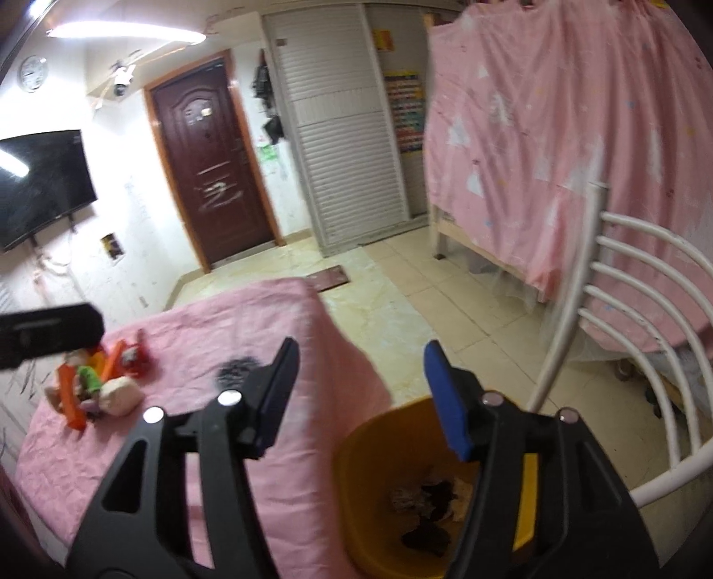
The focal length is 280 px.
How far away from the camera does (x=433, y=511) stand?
12.15 inches

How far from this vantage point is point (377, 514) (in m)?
0.292

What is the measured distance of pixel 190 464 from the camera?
0.146m

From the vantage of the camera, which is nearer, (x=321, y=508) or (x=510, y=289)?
(x=321, y=508)

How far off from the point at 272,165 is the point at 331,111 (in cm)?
84.7

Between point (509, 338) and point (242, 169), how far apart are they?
2.526 m

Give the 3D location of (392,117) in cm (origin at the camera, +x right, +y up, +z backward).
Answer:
(23.9, 125.6, -183.6)

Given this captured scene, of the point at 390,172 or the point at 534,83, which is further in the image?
the point at 390,172

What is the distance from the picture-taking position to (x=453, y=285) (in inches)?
60.16

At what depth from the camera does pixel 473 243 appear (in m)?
1.343

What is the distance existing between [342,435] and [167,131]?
2854mm

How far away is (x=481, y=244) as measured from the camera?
127.2 centimetres

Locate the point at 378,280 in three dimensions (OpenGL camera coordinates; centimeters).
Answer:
(10.9, -0.1, -173.3)

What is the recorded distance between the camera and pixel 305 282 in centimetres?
35.5

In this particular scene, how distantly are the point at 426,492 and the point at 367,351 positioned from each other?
0.909 m

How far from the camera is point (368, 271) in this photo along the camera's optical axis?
1852mm

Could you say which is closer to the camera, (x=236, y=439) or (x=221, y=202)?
(x=236, y=439)

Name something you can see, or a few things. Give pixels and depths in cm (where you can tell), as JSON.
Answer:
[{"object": "yellow bin", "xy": [379, 511], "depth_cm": 30.2}, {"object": "brown door", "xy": [209, 177], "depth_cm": 219.0}, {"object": "TV", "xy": [40, 187]}, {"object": "white metal chair", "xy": [624, 334]}]
